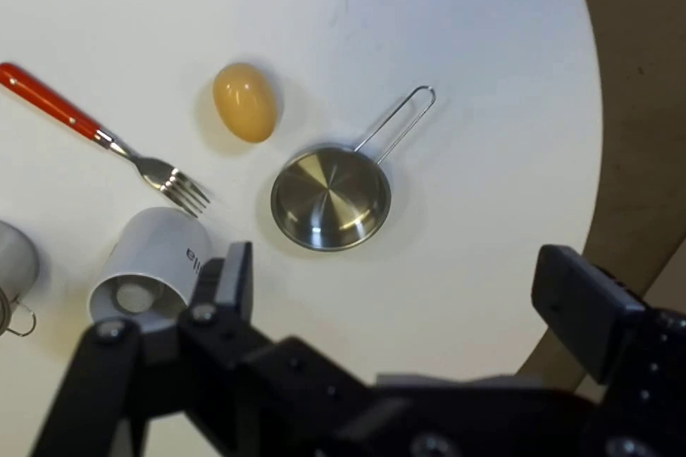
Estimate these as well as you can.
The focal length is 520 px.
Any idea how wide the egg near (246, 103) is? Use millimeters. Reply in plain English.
To grasp the egg near (246, 103), the gripper must open about 44mm.

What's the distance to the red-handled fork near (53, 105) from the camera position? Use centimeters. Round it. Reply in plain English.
Relative to the camera, the red-handled fork near (53, 105) sits at a depth of 40cm.

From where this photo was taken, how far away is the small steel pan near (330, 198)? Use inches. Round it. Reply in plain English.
From where the picture was taken, the small steel pan near (330, 198) is about 17in away.

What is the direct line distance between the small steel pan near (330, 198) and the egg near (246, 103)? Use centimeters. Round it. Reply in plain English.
The distance of the small steel pan near (330, 198) from the egg near (246, 103) is about 11cm.

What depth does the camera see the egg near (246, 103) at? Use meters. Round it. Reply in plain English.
Seen from the camera, the egg near (246, 103) lies at a depth of 0.38m.

